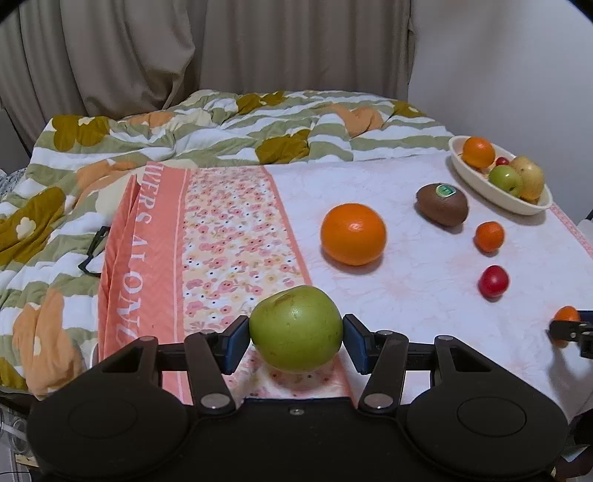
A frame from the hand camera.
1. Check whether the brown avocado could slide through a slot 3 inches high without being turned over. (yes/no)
yes
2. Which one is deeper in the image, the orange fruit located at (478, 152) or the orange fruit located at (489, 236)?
the orange fruit located at (478, 152)
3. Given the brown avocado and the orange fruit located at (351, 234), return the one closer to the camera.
the orange fruit
